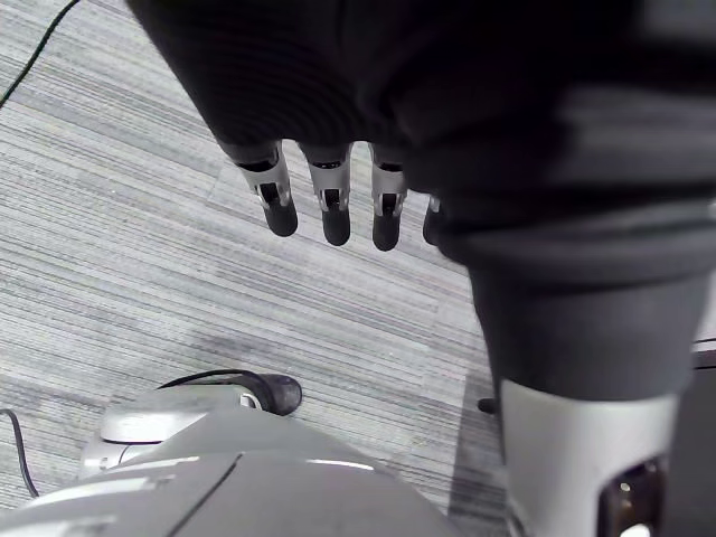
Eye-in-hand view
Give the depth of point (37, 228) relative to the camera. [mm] 499 mm
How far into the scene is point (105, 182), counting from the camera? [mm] 549 mm
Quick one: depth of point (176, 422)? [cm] 20.5 cm
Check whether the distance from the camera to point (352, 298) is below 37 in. yes
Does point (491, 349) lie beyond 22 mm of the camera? yes
